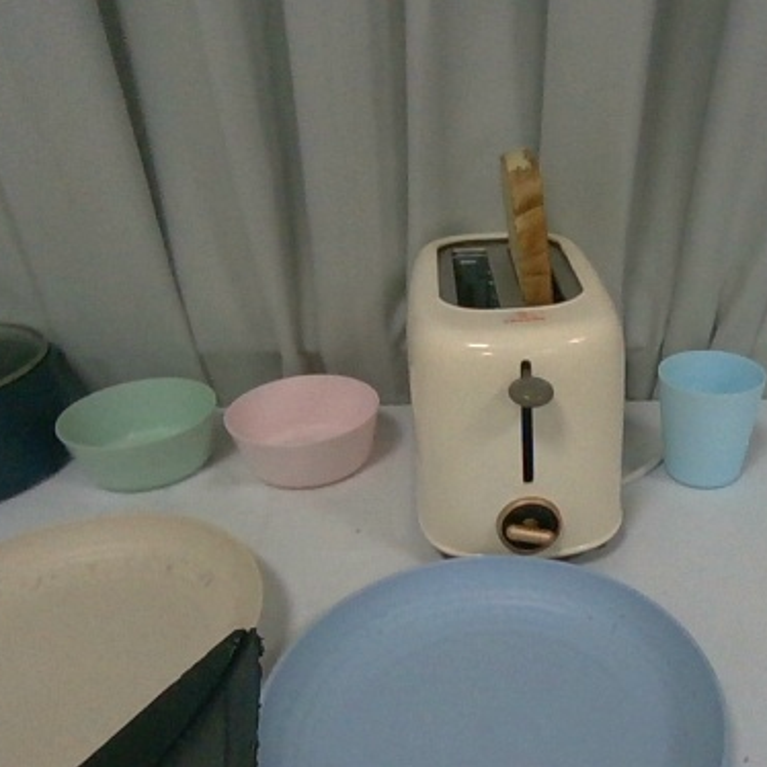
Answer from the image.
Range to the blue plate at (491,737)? 40.5 cm.
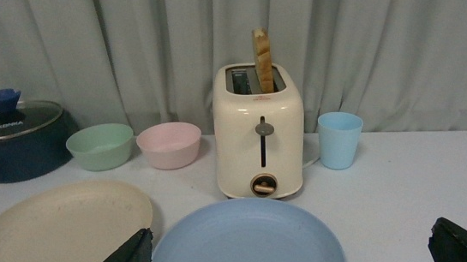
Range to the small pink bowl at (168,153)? 58.9 cm.
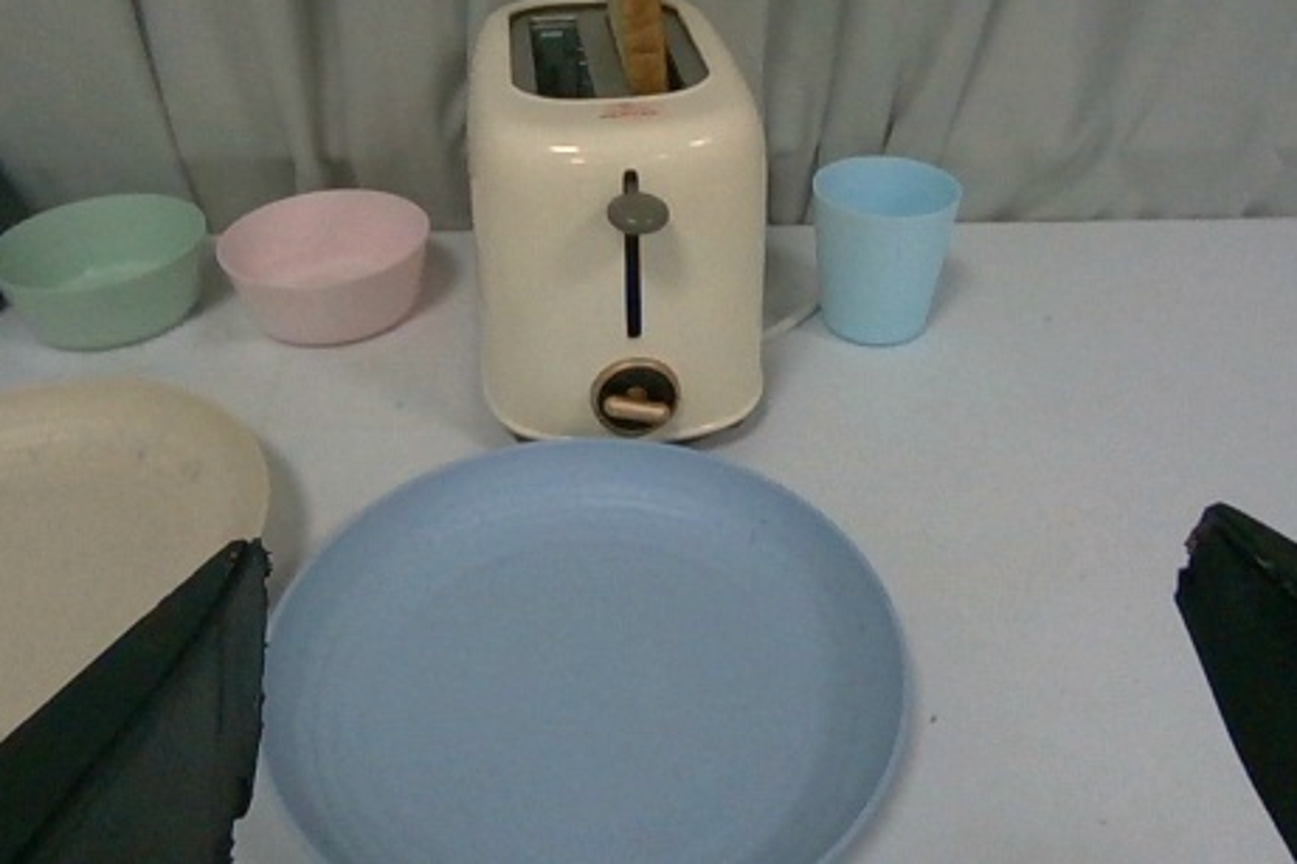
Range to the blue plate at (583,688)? 40.5 cm.
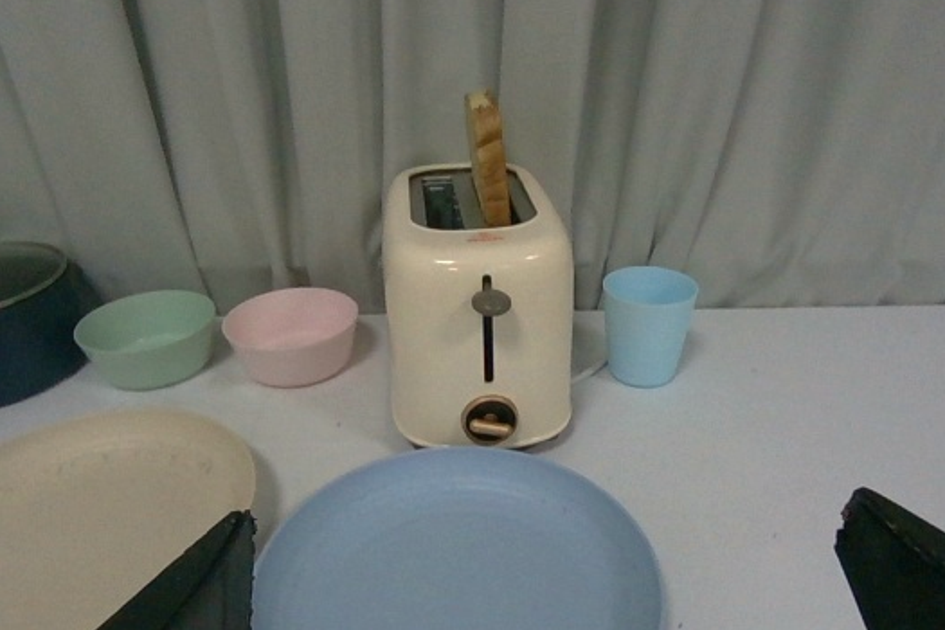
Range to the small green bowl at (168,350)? 60.3 cm.
